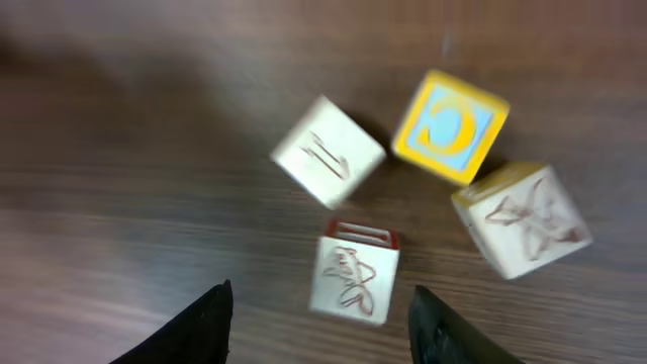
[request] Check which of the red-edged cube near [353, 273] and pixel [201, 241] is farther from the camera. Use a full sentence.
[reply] Checking the red-edged cube near [353, 273] against pixel [201, 241], the farther from the camera turns out to be pixel [201, 241].
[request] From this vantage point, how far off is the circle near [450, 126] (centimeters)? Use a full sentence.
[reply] Measured from the camera, the circle near [450, 126] is 11.2 centimeters away.
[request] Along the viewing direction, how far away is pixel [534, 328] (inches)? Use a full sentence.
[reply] The estimated depth of pixel [534, 328] from the camera is 5.6 inches.
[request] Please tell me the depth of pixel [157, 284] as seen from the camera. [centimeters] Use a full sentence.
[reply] Pixel [157, 284] appears at a camera distance of 17.4 centimeters.
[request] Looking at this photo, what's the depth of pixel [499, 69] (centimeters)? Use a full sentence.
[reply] From the viewpoint of this photo, pixel [499, 69] is 13.5 centimeters away.
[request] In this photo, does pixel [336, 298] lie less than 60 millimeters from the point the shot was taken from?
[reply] no
